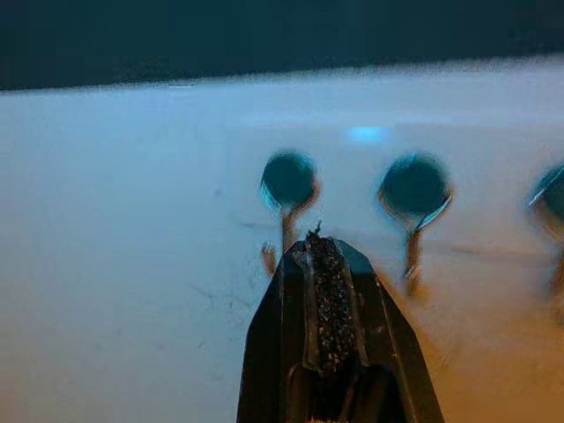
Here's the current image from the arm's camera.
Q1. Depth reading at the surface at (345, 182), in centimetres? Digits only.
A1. 12.4

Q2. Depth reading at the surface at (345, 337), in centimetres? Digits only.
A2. 7.1

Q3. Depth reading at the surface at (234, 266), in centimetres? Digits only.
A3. 14.6

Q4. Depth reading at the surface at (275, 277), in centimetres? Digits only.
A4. 9.0

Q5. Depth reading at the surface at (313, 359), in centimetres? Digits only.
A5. 6.8

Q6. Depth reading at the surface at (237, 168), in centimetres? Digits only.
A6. 14.2

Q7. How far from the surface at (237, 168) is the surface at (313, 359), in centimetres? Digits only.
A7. 9.0

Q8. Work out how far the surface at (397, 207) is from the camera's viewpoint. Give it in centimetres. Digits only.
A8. 11.7

